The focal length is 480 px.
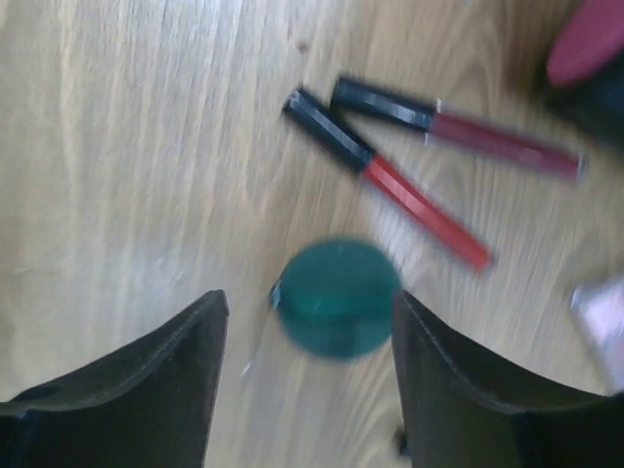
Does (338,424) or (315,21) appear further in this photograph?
(338,424)

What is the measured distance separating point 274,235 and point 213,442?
96 millimetres

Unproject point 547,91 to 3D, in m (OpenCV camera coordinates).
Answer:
(0.083, -0.050, 0.166)

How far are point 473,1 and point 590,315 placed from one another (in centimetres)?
14.0

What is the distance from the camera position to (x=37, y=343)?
0.200m

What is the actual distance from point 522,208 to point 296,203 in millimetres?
94

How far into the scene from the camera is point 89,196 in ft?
0.626

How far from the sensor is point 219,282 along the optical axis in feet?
0.651

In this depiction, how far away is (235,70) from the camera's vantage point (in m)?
0.185

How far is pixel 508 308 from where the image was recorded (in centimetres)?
20.5

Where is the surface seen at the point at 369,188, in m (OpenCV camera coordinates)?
(0.023, -0.018, 0.194)

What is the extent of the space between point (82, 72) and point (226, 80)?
5.4 cm

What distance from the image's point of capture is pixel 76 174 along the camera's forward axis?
0.189 m

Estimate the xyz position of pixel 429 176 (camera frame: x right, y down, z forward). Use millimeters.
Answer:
(48, -23, 194)

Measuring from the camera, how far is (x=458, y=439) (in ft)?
0.238

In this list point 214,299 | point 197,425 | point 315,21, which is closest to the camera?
point 197,425

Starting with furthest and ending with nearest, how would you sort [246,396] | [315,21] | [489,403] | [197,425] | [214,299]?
1. [246,396]
2. [315,21]
3. [214,299]
4. [197,425]
5. [489,403]

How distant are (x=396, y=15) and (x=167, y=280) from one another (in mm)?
139

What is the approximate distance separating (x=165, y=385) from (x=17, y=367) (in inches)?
5.70

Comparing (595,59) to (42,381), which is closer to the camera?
(595,59)

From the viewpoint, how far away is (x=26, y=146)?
187mm

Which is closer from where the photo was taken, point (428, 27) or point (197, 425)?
point (197, 425)

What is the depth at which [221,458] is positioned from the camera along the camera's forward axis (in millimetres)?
211
